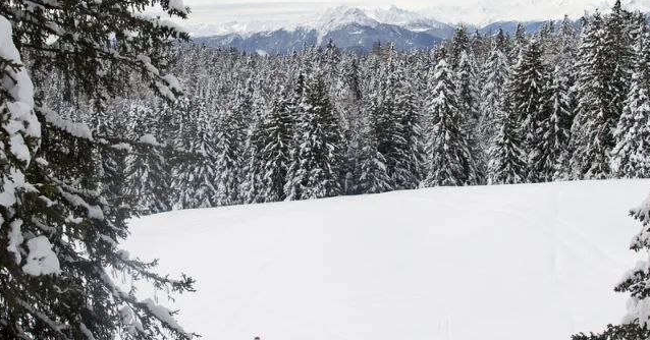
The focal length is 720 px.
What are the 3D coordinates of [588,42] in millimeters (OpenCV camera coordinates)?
(16905, -8202, 45245)

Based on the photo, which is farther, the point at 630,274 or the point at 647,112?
the point at 647,112

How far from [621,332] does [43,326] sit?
21.2 ft

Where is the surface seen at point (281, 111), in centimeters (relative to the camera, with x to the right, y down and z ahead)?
(-323, -446, 5521)

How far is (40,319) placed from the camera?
7.81 m

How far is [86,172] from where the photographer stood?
8.29 m

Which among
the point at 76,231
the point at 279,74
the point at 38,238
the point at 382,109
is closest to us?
the point at 38,238

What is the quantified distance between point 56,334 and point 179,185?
58807mm

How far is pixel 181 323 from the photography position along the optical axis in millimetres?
26356

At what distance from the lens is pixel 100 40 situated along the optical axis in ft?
26.4

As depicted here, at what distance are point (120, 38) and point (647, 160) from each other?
3681 cm

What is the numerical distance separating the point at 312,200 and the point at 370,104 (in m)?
20.5

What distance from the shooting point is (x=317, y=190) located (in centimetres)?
5377

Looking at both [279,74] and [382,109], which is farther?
[279,74]

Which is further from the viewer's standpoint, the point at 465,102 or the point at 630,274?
the point at 465,102

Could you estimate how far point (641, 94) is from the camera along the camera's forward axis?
3802 centimetres

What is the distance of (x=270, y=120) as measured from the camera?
5552 centimetres

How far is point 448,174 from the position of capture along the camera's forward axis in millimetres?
53533

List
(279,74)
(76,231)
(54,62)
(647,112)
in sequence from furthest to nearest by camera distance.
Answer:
(279,74), (647,112), (54,62), (76,231)

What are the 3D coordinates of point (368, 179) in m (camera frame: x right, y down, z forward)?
(3.50, 0.77, 57.24)

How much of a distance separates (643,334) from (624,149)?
34512 millimetres

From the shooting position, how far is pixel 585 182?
3485 centimetres

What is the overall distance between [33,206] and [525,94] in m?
45.9
